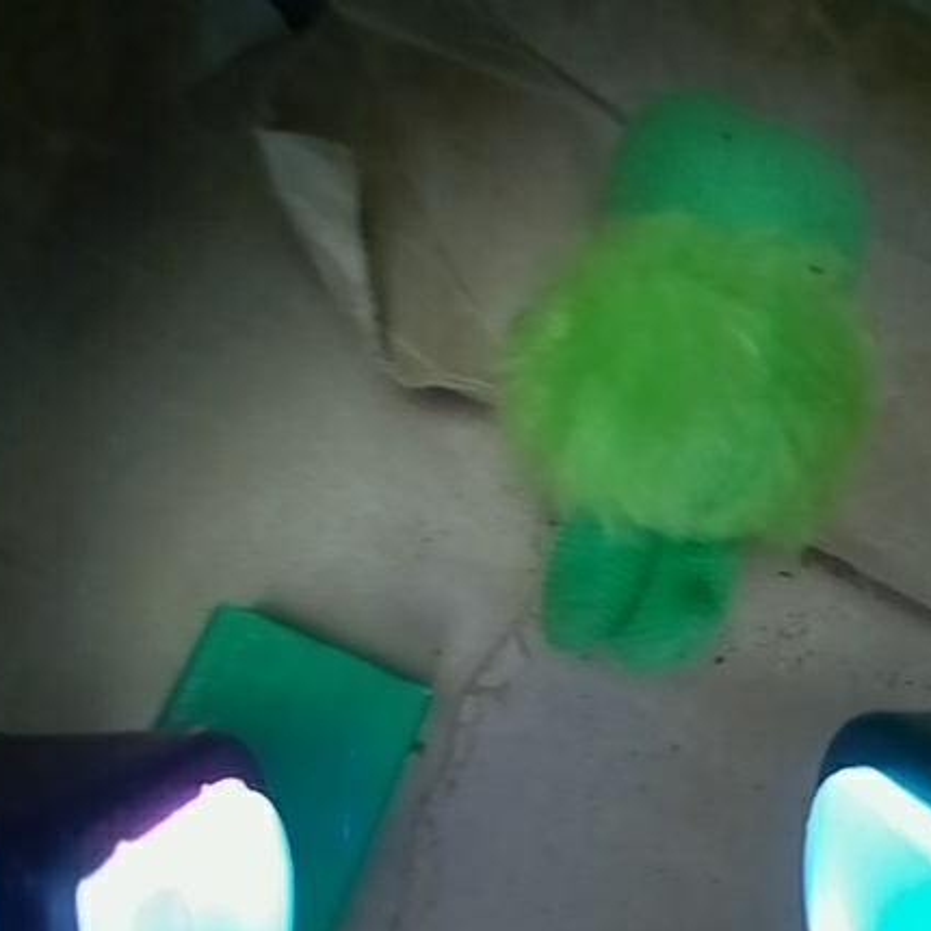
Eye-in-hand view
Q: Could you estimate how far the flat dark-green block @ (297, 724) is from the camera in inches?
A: 3.4
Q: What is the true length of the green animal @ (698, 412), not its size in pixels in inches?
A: 2.9
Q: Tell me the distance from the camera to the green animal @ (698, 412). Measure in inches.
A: 3.0
